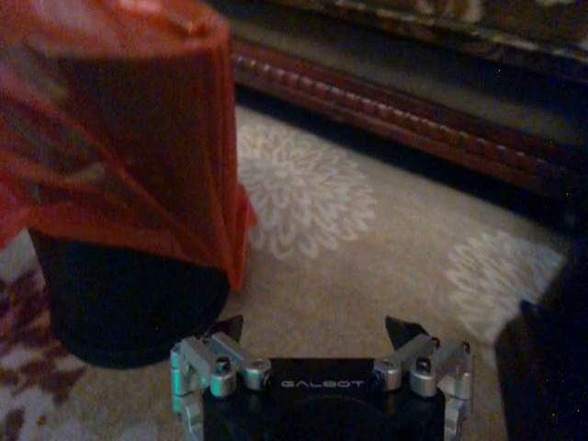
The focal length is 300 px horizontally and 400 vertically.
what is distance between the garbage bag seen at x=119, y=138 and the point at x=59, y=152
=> 1.8 inches
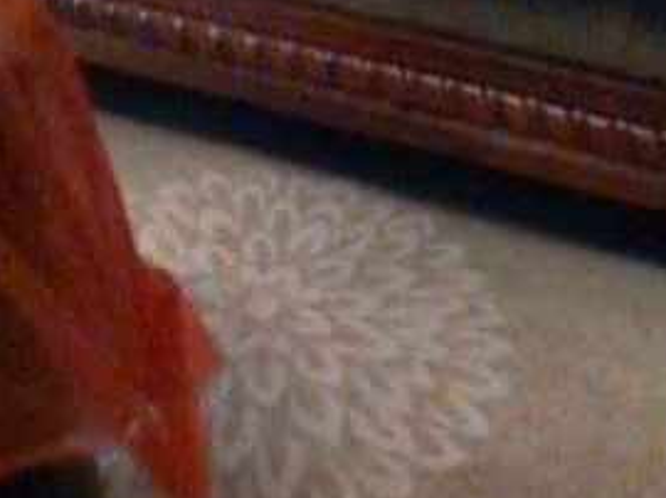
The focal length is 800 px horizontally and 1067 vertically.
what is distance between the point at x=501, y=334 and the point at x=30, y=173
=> 19.4 inches
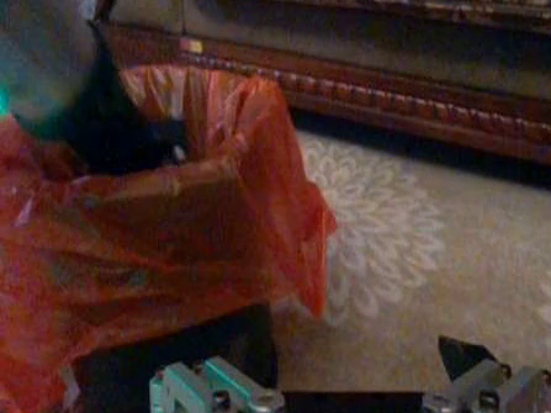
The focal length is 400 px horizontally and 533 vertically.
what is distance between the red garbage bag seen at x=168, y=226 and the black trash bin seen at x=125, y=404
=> 6.2 inches
